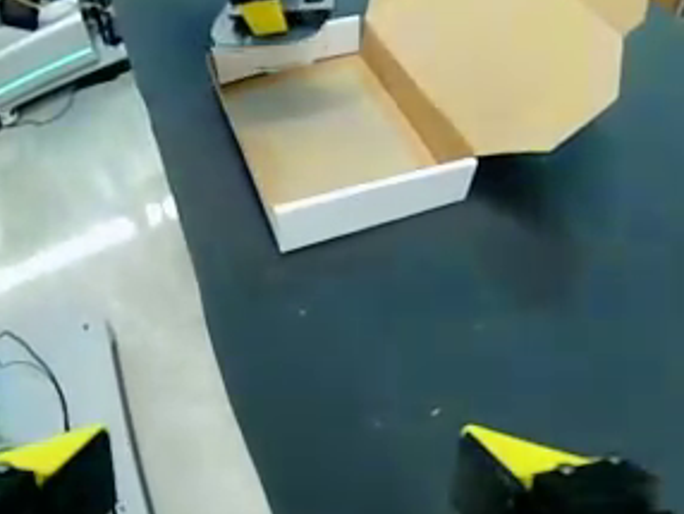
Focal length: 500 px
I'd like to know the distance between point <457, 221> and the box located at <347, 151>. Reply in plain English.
It comes to 0.101 meters.
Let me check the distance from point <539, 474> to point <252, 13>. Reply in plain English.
That's roughly 0.275 meters.
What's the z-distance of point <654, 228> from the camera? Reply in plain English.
About 0.348 meters.
